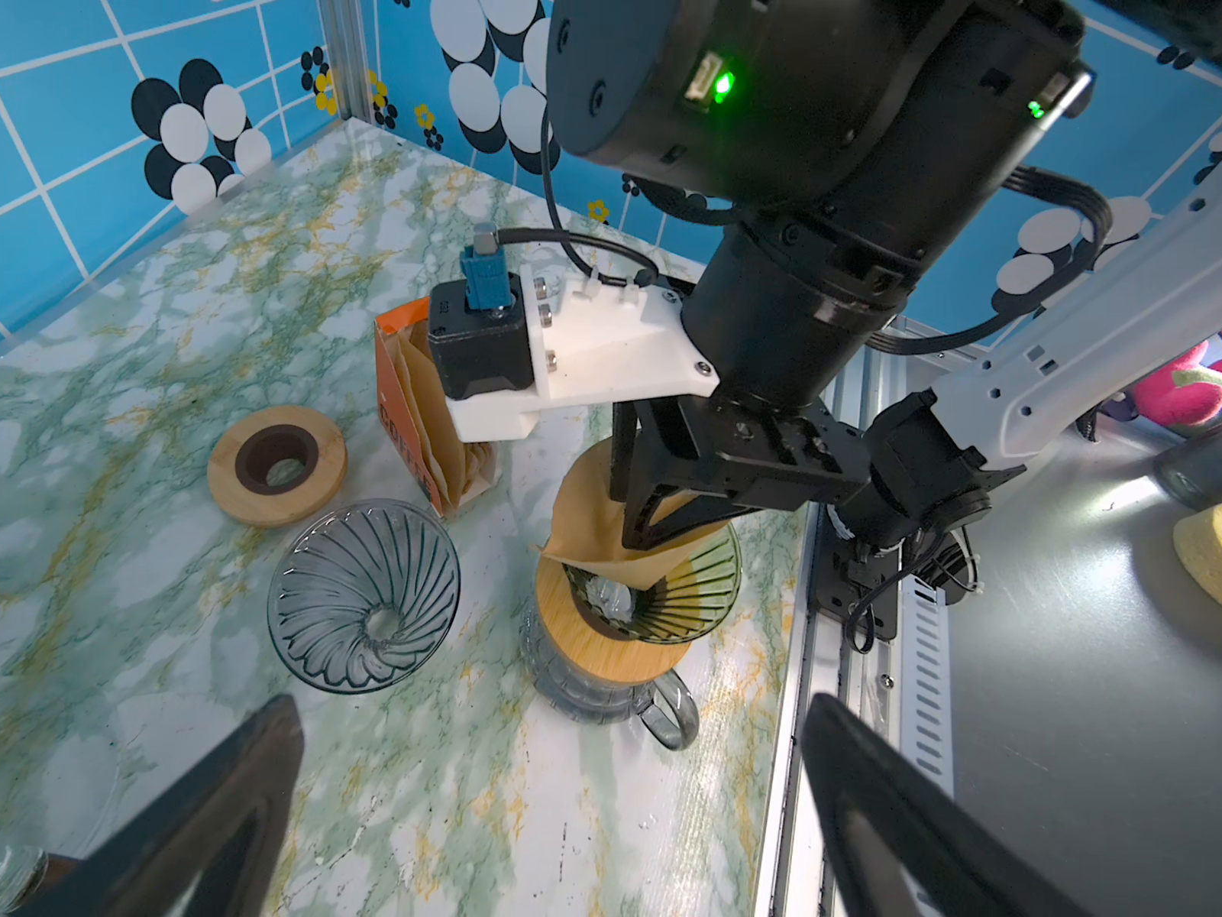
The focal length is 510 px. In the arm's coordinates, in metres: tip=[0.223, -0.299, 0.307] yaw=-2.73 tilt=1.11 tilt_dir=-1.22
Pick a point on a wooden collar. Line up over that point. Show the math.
Wooden collar: at (577, 644)
Going straight down, the gripper lands at: (485, 804)
Offset right in the picture ~ 0.042 m
Offset up in the picture ~ 0.064 m
Picture right, in the arm's axes = (cos(yaw), sin(yaw)) = (cos(-2.73), sin(-2.73)) = (-0.916, -0.400)
Picture up, in the arm's axes = (-sin(yaw), cos(yaw)) = (0.400, -0.916)
Move = offset right * picture right + offset up * picture up = 0.042 * (-0.916, -0.400) + 0.064 * (0.400, -0.916) = (-0.013, -0.075) m
New position = tip + move = (0.223, -0.299) + (-0.013, -0.075) = (0.210, -0.374) m
Length of the move = sqrt((-0.013)**2 + (-0.075)**2) = 0.076 m
Lined up to begin with (within 0.02 m)? 0.076 >= 0.02, so no
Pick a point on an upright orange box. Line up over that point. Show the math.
Upright orange box: at (399, 413)
Going straight down, the gripper lands at: (485, 804)
Offset right in the picture ~ -0.086 m
Offset up in the picture ~ 0.232 m
Picture right, in the arm's axes = (cos(yaw), sin(yaw)) = (cos(-2.73), sin(-2.73)) = (-0.916, -0.400)
Picture up, in the arm's axes = (-sin(yaw), cos(yaw)) = (0.400, -0.916)
Move = offset right * picture right + offset up * picture up = -0.086 * (-0.916, -0.400) + 0.232 * (0.400, -0.916) = (0.172, -0.178) m
New position = tip + move = (0.223, -0.299) + (0.172, -0.178) = (0.395, -0.477) m
Length of the move = sqrt(0.172**2 + (-0.178)**2) = 0.248 m
Lined up to begin with (within 0.02 m)? 0.248 >= 0.02, so no
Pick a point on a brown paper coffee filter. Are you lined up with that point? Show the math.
Brown paper coffee filter: at (593, 508)
Going straight down, the gripper lands at: (485, 804)
Offset right in the picture ~ 0.040 m
Offset up in the picture ~ 0.107 m
Picture right, in the arm's axes = (cos(yaw), sin(yaw)) = (cos(-2.73), sin(-2.73)) = (-0.916, -0.400)
Picture up, in the arm's axes = (-sin(yaw), cos(yaw)) = (0.400, -0.916)
Move = offset right * picture right + offset up * picture up = 0.040 * (-0.916, -0.400) + 0.107 * (0.400, -0.916) = (0.006, -0.114) m
New position = tip + move = (0.223, -0.299) + (0.006, -0.114) = (0.229, -0.413) m
Length of the move = sqrt(0.006**2 + (-0.114)**2) = 0.114 m
Lined up (within 0.02 m)? 0.114 >= 0.02, so no
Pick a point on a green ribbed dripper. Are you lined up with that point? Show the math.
Green ribbed dripper: at (696, 587)
Going straight down, the gripper lands at: (485, 804)
Offset right in the picture ~ 0.101 m
Offset up in the picture ~ 0.084 m
Picture right, in the arm's axes = (cos(yaw), sin(yaw)) = (cos(-2.73), sin(-2.73)) = (-0.916, -0.400)
Picture up, in the arm's axes = (-sin(yaw), cos(yaw)) = (0.400, -0.916)
Move = offset right * picture right + offset up * picture up = 0.101 * (-0.916, -0.400) + 0.084 * (0.400, -0.916) = (-0.059, -0.117) m
New position = tip + move = (0.223, -0.299) + (-0.059, -0.117) = (0.164, -0.416) m
Length of the move = sqrt((-0.059)**2 + (-0.117)**2) = 0.131 m
Lined up (within 0.02 m)? 0.131 >= 0.02, so no
